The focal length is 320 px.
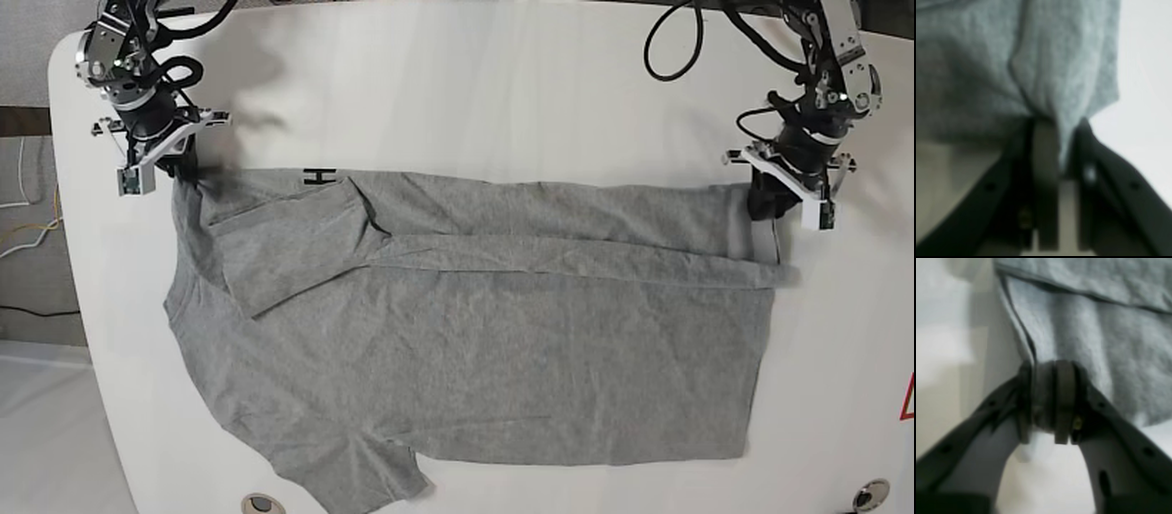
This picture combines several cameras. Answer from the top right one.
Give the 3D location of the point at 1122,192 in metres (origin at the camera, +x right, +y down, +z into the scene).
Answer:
(0.020, 0.016, 0.078)

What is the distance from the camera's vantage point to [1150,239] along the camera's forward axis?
0.062 m

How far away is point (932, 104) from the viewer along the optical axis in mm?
124

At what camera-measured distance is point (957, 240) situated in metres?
0.065

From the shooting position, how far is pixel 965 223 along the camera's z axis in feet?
0.230

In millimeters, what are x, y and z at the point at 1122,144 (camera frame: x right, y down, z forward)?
(37, 8, 146)

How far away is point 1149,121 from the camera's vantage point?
14.7 centimetres

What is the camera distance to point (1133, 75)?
0.150 metres

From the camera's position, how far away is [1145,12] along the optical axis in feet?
0.506

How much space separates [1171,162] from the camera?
0.472 ft

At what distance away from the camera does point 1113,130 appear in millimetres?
147
